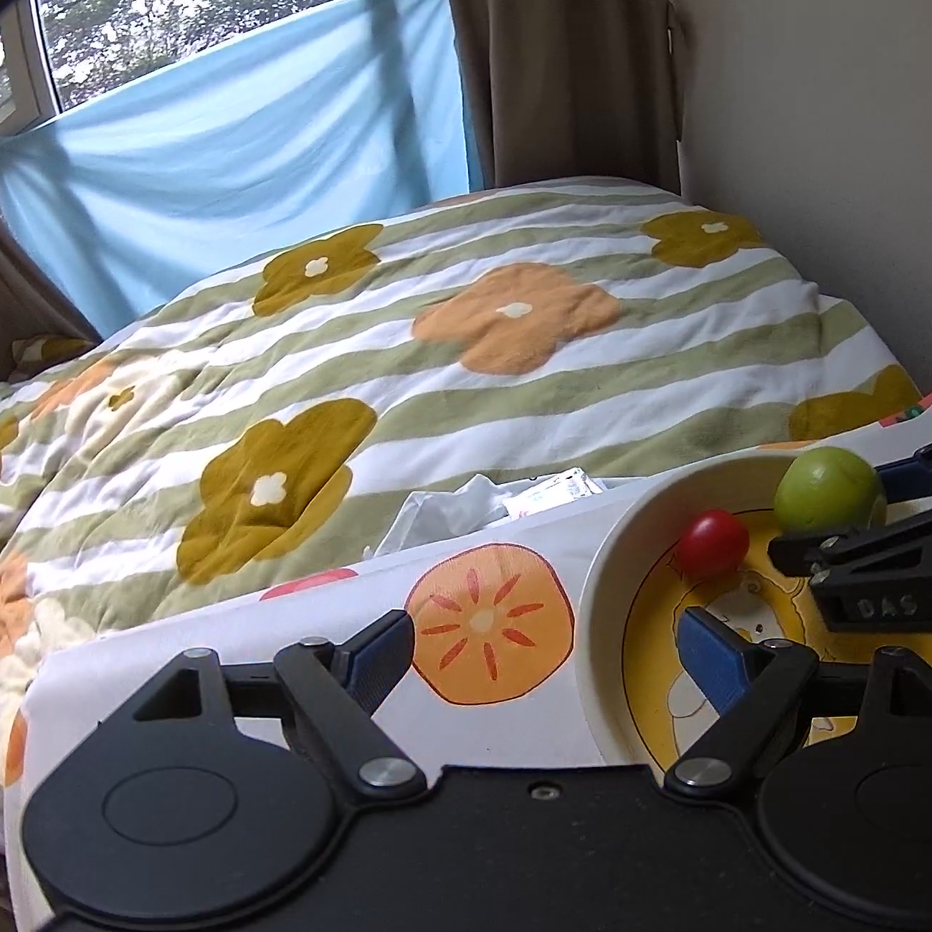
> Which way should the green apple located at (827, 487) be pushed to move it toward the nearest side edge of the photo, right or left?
right
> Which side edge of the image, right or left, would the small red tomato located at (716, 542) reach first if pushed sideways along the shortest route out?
right
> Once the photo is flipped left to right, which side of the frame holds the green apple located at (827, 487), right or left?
left
